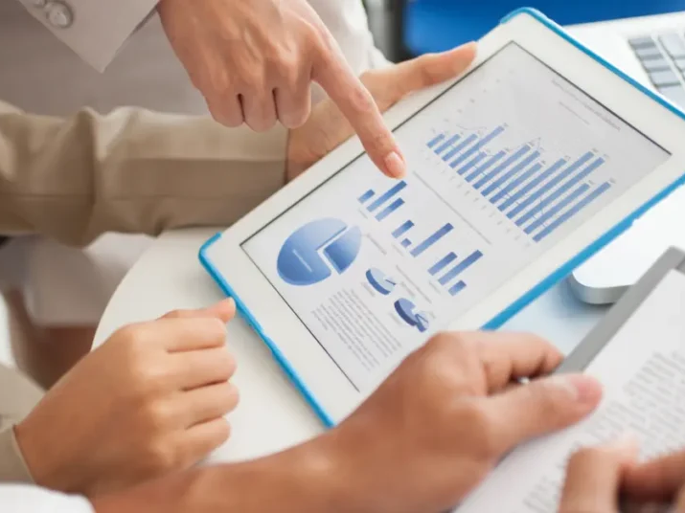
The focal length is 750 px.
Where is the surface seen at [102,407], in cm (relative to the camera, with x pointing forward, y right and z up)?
(44, -14, -9)

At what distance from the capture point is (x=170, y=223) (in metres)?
0.58

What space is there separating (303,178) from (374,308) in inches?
5.1

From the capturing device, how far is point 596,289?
1.55ft

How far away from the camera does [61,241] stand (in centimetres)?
66

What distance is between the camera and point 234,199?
0.58 m

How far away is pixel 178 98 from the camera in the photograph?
79cm

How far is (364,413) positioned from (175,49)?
1.09 ft

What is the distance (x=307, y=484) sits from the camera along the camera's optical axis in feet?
1.22

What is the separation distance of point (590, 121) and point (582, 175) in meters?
0.04

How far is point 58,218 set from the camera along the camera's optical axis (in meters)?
0.63

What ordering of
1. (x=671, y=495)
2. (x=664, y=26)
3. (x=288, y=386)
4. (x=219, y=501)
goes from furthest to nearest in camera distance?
(x=664, y=26)
(x=288, y=386)
(x=219, y=501)
(x=671, y=495)

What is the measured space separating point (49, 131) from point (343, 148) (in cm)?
25

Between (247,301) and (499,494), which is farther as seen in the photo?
(247,301)

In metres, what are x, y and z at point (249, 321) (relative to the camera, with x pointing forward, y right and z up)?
(0.49, -0.06, -0.04)

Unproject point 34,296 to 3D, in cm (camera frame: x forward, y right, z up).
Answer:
(81, -33, -4)

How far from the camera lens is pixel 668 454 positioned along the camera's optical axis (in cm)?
31

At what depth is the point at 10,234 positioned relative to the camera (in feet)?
2.18

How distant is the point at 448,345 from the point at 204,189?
0.28 metres

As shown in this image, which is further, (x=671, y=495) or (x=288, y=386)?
(x=288, y=386)

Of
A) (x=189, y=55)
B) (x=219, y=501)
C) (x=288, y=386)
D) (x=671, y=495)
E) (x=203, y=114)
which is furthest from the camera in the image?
(x=203, y=114)

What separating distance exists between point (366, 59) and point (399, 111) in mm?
284

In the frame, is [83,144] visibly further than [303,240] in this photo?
Yes
